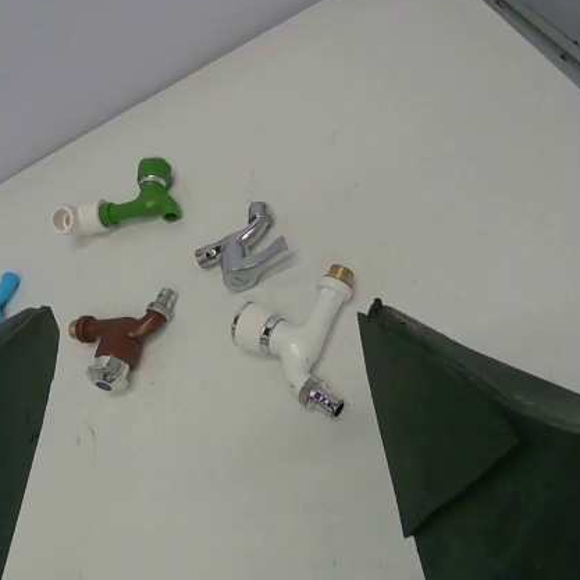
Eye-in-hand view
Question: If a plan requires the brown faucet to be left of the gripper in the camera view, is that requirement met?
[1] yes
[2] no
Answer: 1

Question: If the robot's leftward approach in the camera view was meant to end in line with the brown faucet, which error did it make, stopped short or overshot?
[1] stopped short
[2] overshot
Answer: 1

